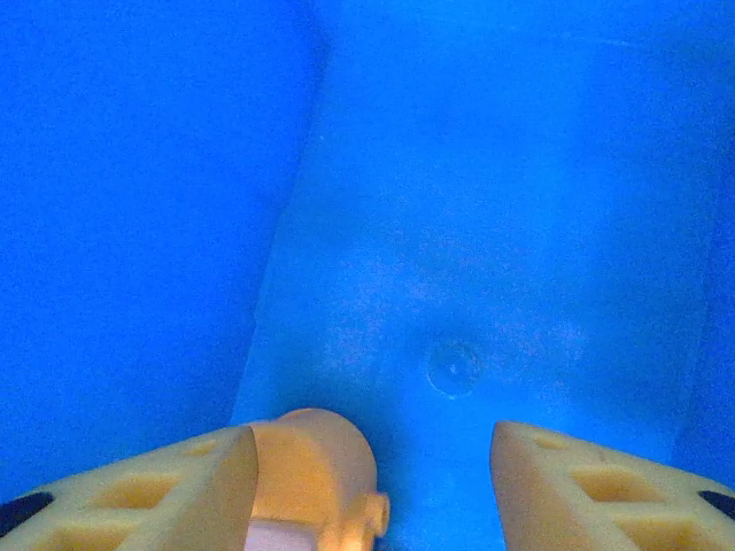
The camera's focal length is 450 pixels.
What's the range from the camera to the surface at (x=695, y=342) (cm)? 12.3 cm.
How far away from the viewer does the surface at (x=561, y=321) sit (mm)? It's roughly 129 mm from the lens.
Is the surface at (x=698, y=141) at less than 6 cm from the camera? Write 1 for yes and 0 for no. 0
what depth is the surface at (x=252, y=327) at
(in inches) It's roughly 5.6 in from the lens.
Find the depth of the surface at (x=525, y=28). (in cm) Maybe 13.7 cm.
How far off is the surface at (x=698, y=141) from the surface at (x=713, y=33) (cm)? I get 2.8 cm.
